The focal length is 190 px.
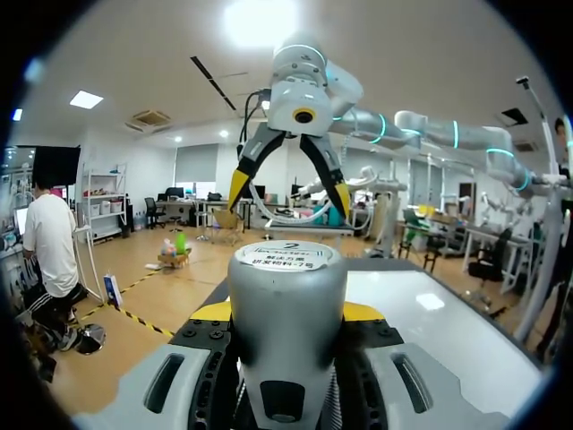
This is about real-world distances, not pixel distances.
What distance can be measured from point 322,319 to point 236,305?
3.4cm

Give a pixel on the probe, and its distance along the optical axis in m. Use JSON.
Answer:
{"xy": [286, 296], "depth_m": 0.058}

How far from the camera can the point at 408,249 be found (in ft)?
7.64

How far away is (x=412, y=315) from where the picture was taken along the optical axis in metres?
0.31

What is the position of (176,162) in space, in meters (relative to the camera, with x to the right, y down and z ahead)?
(-3.474, -1.803, 4.801)

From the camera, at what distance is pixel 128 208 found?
3374 mm

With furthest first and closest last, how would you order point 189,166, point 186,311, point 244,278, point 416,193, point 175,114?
1. point 189,166
2. point 416,193
3. point 175,114
4. point 186,311
5. point 244,278

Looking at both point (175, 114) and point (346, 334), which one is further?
point (175, 114)

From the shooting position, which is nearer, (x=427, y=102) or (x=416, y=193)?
(x=427, y=102)

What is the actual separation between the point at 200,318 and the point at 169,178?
20.447 feet

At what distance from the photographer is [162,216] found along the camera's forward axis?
14.853 ft

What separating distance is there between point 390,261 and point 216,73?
2.80 m

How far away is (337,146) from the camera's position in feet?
15.39

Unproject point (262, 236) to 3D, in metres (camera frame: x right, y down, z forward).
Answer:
(-0.664, 0.350, 4.377)

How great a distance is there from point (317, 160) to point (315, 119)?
0.07 m

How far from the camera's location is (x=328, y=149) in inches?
10.25

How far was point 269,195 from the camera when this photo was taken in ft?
16.12

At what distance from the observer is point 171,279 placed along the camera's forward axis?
6.072ft
